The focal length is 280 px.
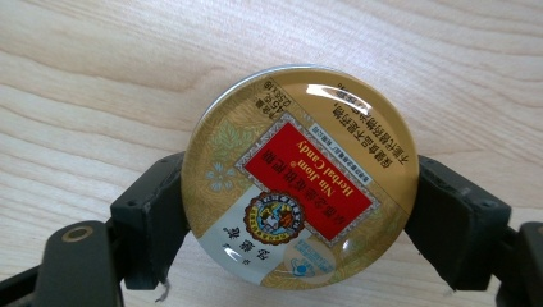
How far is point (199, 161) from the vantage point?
0.076m

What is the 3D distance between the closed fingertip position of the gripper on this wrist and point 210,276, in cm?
5.9

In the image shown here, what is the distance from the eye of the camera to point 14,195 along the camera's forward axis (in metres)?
0.109

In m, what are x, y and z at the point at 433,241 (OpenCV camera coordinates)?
(0.046, 0.025, 0.078)

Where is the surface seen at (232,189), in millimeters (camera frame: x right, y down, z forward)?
(-11, 10, 78)

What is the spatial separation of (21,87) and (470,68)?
0.167 meters

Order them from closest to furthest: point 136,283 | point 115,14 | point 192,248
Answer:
point 136,283
point 115,14
point 192,248

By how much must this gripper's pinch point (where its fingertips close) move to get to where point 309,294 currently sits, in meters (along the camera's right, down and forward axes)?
(0.008, 0.057, 0.012)

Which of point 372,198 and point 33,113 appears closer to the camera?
point 372,198

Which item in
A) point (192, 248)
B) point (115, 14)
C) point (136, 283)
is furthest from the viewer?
point (192, 248)

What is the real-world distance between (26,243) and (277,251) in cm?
10.7

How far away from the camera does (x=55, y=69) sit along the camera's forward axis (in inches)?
3.91

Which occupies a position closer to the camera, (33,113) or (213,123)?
(213,123)

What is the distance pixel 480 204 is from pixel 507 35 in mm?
78

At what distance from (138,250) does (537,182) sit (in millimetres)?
152

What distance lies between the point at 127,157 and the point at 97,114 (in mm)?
19

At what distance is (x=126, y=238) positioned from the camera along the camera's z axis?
6.6cm

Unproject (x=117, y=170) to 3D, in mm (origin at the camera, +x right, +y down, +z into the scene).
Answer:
(-60, 7, 108)

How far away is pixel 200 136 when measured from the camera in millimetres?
75

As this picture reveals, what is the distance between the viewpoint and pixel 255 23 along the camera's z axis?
0.324ft

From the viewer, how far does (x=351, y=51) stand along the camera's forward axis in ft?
0.335

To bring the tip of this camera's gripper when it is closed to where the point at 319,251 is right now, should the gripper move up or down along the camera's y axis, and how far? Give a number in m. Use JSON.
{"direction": "down", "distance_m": 0.023}

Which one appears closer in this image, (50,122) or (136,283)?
(136,283)

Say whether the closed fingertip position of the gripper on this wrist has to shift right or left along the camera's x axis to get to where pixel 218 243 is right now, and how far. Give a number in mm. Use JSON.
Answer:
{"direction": "left", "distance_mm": 24}

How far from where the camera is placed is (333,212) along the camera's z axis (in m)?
0.081

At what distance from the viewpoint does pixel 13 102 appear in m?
0.101

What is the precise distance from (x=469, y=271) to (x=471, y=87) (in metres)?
0.073
